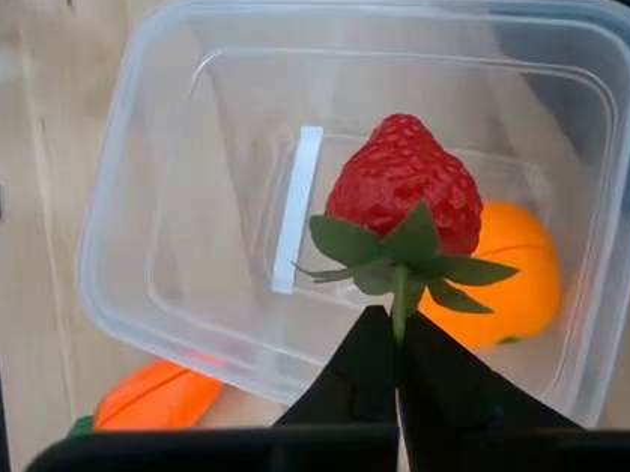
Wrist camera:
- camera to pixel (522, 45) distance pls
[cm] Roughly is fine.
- It's 13 cm away.
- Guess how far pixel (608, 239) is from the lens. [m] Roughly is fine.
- Pixel (608, 239) sits about 0.11 m away.
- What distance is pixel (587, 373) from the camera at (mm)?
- 108 mm or so.
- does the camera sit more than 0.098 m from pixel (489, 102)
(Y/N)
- Y
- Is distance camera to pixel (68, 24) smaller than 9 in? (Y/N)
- N
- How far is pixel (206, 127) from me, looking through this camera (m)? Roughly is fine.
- Maybe 0.27 m.
